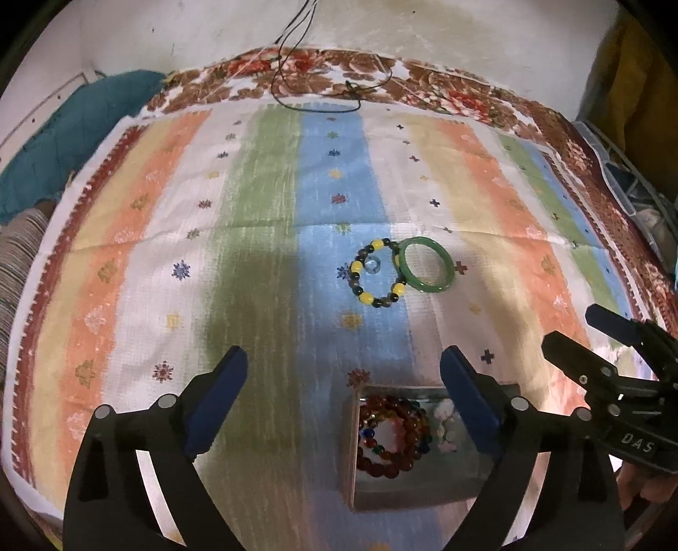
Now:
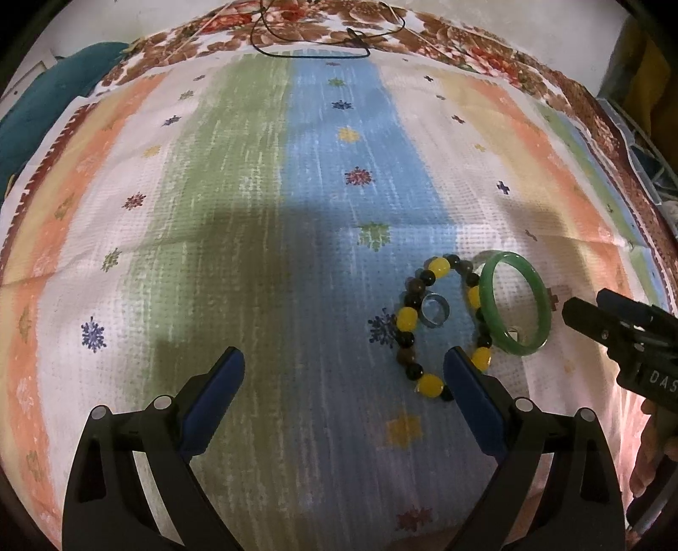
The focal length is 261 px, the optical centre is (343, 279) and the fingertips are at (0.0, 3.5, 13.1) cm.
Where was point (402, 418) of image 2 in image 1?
[352, 315]
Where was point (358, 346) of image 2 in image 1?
[330, 279]
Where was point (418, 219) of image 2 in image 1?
[368, 220]
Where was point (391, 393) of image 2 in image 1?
[346, 302]
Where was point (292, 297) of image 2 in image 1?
[299, 255]
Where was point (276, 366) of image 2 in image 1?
[288, 285]
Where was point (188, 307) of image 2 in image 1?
[245, 258]
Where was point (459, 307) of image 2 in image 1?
[389, 265]
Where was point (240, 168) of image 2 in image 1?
[272, 191]
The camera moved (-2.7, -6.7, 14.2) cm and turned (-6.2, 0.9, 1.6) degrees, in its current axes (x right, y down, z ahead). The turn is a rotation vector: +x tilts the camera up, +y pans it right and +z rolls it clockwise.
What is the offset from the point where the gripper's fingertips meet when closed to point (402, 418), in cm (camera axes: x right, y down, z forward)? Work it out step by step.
Match in image 1: (352, 315)
Lens distortion: too large to triangulate
Depth ≈ 12.2 cm
Right of the camera ≈ 3.1 cm
Down from the camera ≈ 7.4 cm
From the fingertips = (right, down, depth) - fingertips = (3.1, 7.4, 12.2) - (0.0, 3.5, 13.1) = (3.1, 3.9, -0.9) cm
Is that point where the fingertips would close? no
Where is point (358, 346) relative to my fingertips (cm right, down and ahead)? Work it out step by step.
Match in image 1: (330, 279)
Lens distortion: small
Corrected for the turn = (330, 279) rotated by (6.2, -0.9, -1.6) degrees = (325, 251)
Disparity in y = 251 - 346 = -95 px
Pixels from centre = 251 - 279 = -28 px
Depth = (focal length · move down - pixels from centre · move ahead) / disparity = (261 · (-6.7) - (-28) · 14.2) / (-95) = (-1748.7 - (-397.6)) / (-95) = -1351.1 / (-95) = 14.2 cm
Right of the camera = (x - centre x) · depth / focal length = (358 - 343) · 14.2 / 261 = 0.8 cm
Down from the camera = (y - centre y) · depth / focal length = (346 - 279) · 14.2 / 261 = 3.6 cm
From the fingertips = (right, down, depth) - fingertips = (0.8, 3.6, 14.2) - (0.0, 3.5, 13.1) = (0.8, 0.1, 1.1) cm
Is that point where the fingertips would close? maybe
